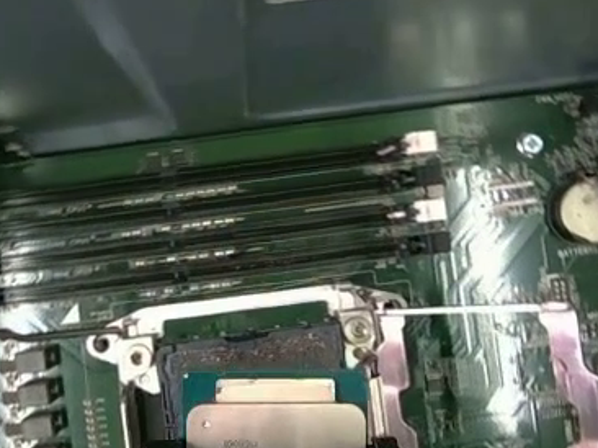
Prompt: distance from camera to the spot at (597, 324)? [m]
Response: 0.218 m.

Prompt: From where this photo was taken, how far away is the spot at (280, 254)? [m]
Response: 0.208 m.

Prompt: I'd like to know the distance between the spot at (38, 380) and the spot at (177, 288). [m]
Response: 0.052 m.

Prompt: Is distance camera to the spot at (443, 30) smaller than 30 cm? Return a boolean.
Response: True

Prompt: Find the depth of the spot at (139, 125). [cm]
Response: 19.1 cm.

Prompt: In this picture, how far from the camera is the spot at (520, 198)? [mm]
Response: 218 mm.

